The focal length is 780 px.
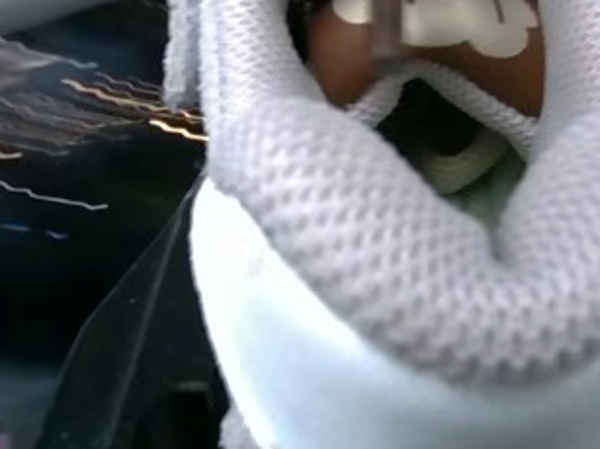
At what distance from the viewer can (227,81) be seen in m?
0.065

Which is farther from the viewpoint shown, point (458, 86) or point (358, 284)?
point (458, 86)

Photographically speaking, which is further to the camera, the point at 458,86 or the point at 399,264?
the point at 458,86

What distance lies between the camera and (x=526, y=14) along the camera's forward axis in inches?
3.05

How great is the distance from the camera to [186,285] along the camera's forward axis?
0.071 metres

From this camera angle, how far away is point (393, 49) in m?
0.070

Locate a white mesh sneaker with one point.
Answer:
(452, 252)

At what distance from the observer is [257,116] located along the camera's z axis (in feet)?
0.200

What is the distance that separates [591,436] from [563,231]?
0.017 meters

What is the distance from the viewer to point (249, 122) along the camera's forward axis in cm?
6.1

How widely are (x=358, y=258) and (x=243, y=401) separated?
17mm

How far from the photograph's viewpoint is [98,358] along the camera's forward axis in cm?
6.7

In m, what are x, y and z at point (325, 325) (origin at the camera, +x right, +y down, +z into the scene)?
(0.002, 0.007, 0.059)

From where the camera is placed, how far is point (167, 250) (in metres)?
0.075

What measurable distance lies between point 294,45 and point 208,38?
0.036 feet

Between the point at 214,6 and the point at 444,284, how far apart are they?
0.033 metres

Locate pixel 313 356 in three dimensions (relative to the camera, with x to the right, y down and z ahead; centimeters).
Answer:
(0.1, 1.0, 6.0)
